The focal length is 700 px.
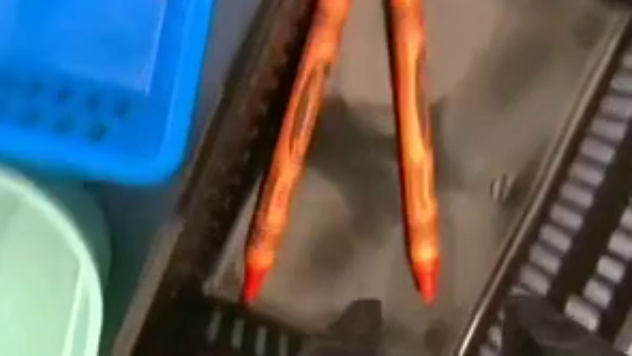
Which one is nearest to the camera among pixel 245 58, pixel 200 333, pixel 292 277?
pixel 245 58

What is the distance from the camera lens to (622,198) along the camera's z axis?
0.582 ft

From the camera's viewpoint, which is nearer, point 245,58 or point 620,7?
point 245,58

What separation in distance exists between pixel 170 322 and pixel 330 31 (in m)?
0.09

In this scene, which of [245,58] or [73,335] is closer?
[245,58]

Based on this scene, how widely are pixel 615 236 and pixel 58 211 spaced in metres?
0.13

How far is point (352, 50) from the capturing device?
0.20 m

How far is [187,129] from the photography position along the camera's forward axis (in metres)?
0.14

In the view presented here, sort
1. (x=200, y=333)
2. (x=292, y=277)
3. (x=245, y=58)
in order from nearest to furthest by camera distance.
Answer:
(x=245, y=58) → (x=200, y=333) → (x=292, y=277)

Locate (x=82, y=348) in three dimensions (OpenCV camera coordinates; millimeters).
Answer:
(-49, 36, 150)

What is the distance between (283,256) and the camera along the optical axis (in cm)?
20.7

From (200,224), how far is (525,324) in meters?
0.10

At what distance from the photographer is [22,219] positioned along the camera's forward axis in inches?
7.76

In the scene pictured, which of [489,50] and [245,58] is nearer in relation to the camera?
[245,58]

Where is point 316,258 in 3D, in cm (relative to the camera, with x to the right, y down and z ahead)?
(0.0, 2.4, 20.7)

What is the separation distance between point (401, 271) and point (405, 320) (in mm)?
16

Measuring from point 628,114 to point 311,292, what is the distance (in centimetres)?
10.4

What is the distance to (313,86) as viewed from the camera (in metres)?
0.19

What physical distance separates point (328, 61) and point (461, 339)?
0.10 meters

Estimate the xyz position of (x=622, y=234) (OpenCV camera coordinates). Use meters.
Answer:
(0.079, 0.014, 0.172)

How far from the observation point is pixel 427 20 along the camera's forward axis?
0.650 ft

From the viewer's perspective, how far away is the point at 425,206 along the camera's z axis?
19.8 cm

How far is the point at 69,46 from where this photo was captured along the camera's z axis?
19.1 cm
